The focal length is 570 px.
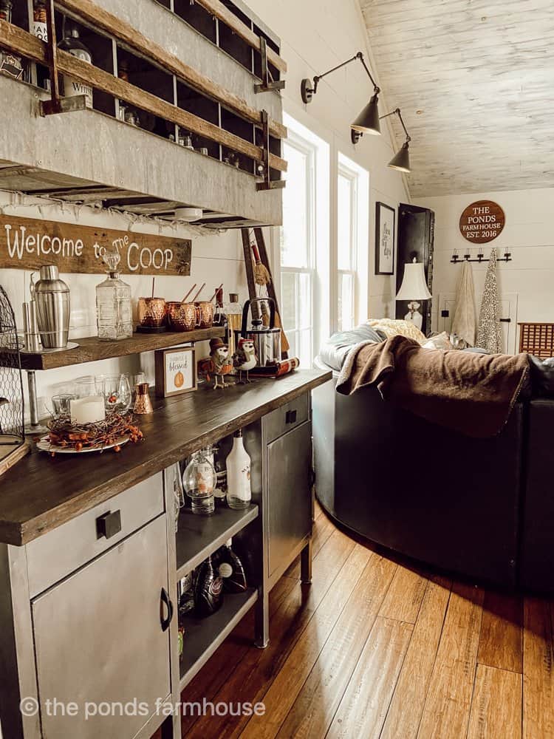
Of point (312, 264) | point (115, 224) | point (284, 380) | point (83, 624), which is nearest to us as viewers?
point (83, 624)

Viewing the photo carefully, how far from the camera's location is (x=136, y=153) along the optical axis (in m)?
1.48

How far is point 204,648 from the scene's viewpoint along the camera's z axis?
1734mm

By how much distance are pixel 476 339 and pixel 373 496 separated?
12.5 feet

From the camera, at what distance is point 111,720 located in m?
1.29

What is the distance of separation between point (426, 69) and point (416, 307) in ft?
6.59

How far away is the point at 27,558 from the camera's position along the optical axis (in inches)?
40.9

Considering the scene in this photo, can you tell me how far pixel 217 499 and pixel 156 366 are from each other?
51cm

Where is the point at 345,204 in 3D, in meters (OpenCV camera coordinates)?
(0.55, -1.32, 4.55)

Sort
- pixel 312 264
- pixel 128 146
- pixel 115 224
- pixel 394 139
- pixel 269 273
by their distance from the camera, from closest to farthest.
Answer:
1. pixel 128 146
2. pixel 115 224
3. pixel 269 273
4. pixel 312 264
5. pixel 394 139

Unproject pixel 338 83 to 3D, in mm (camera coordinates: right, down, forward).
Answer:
(417, -1930, 3854)

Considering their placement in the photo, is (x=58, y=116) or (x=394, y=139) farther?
(x=394, y=139)

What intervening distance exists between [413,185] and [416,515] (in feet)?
14.7

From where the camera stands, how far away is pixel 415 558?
262 centimetres

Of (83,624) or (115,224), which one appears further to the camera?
(115,224)

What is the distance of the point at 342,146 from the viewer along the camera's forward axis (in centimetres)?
395

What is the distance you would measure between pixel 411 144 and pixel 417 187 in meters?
0.66

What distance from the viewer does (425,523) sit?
255cm

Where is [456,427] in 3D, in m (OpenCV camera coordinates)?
(0.73, 0.24, 2.33)

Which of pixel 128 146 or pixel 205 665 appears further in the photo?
pixel 205 665

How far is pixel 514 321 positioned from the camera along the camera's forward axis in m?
6.00

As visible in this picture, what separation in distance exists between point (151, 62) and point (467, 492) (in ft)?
6.50

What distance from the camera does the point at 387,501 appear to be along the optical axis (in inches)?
105
